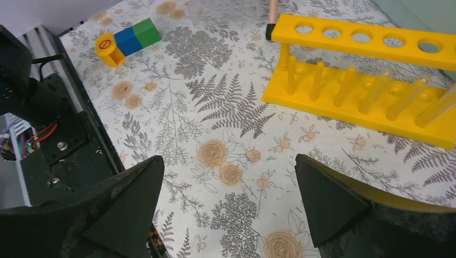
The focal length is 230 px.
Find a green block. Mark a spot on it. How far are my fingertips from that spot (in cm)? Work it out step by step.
Where the fingertips would meet: pixel (228, 160), depth: about 14.9 cm
Green block: pixel (146, 33), depth: about 42.9 cm
Ahead = object depth - fingertip depth = 42.9 - 14.9 = 28.0 cm
Right of the fingertips: about -15.4 cm
Down from the fingertips: about -20.0 cm
Distance = sqrt(ahead^2 + right^2 + down^2) = sqrt(28.0^2 + (-15.4)^2 + (-20.0)^2) = 37.7 cm
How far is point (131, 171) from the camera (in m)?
0.110
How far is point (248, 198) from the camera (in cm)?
28.5
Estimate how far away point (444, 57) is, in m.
0.223
